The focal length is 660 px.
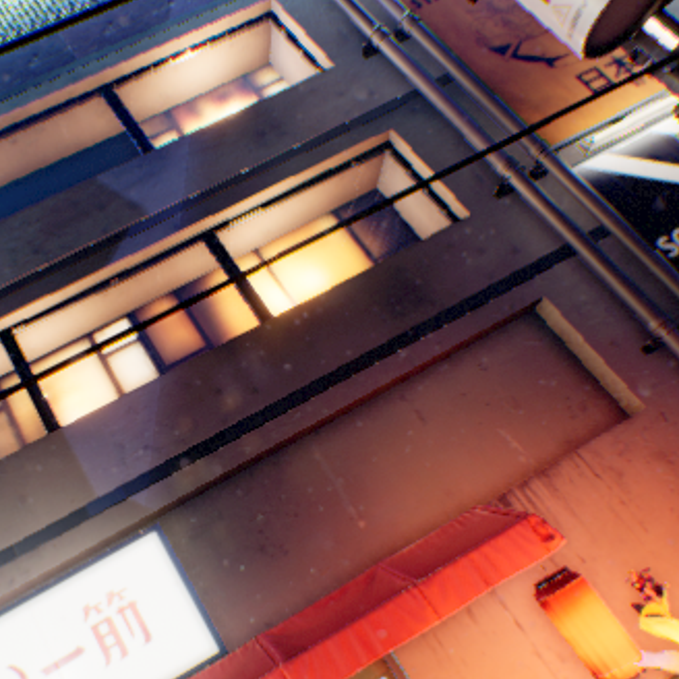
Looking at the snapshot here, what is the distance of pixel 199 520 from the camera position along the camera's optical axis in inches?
266

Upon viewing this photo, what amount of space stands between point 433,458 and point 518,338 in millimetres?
1878

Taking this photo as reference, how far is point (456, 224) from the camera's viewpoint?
877cm

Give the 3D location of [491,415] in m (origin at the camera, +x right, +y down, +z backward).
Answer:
(1.63, 0.90, -7.84)

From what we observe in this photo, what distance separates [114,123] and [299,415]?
591 centimetres

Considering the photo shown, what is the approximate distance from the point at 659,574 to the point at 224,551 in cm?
425

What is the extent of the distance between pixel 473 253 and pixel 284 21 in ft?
15.6

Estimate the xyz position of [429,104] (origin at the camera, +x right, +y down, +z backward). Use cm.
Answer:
(107, -303, -974)

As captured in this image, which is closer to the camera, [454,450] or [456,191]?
[454,450]

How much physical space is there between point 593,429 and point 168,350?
511 cm

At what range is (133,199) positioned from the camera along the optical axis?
8441 mm

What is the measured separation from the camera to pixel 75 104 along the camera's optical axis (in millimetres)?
9418

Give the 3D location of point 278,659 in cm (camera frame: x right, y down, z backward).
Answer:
(-50, 266, -519)

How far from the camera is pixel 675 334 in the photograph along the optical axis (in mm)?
7855

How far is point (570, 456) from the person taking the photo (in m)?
7.39

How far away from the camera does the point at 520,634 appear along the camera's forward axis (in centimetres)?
639

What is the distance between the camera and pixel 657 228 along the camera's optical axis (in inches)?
346

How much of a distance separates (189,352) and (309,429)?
2246mm

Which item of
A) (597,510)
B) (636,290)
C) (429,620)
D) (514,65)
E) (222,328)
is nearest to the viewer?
(429,620)

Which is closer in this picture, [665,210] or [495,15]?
[665,210]

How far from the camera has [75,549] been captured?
20.2 ft

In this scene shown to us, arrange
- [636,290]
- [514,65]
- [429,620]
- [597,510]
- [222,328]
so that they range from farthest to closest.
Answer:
[514,65], [222,328], [636,290], [597,510], [429,620]

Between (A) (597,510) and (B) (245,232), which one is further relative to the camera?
(B) (245,232)
